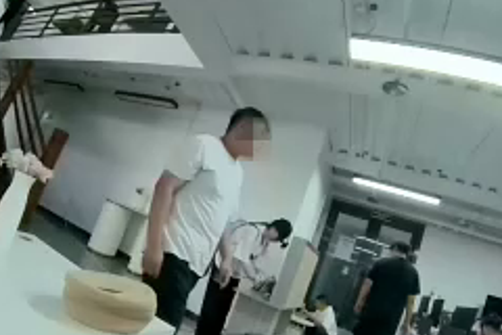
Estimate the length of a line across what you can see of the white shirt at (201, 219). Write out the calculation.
True size ≈ 68.2 cm
Endpoints: (198, 273), (207, 135)
Apparent size = √((207 - 198)² + (273 - 135)²) = 138 px
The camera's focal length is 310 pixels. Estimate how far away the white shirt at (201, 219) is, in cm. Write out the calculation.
Depth = focal length · true size / apparent size = 310 · 68.2 / 138 = 153.2 cm
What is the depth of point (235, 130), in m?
1.643
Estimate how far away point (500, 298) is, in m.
3.854
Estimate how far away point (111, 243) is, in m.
3.853
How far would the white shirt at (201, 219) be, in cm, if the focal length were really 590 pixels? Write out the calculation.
Depth = focal length · true size / apparent size = 590 · 68.2 / 138 = 291.6 cm
